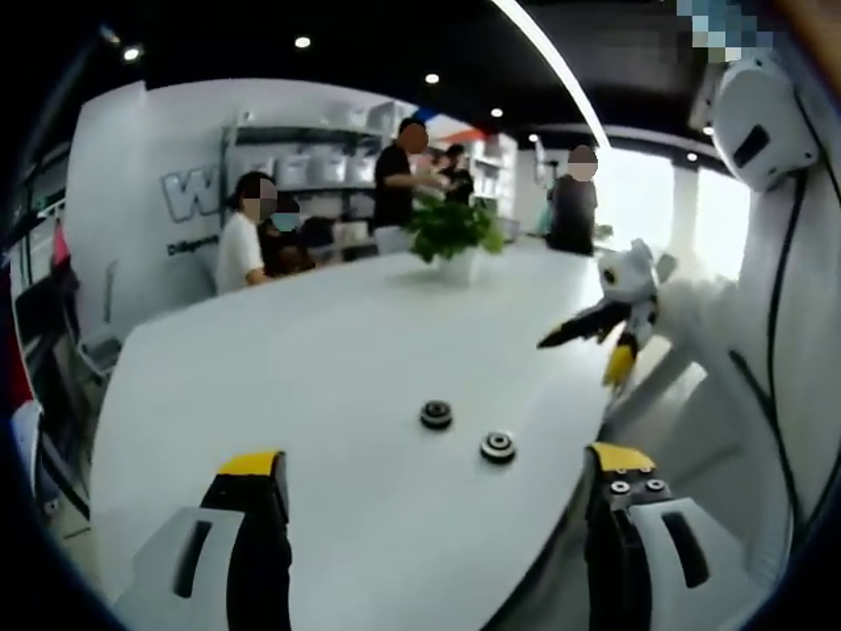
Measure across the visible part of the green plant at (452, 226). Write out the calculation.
Physical size ≈ 28.5 cm
Edges: (412, 232), (494, 221)
Apparent size = √((494 - 412)² + (232 - 221)²) = 83 px
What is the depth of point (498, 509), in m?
0.229
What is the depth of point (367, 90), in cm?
228.0
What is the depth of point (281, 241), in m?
1.564
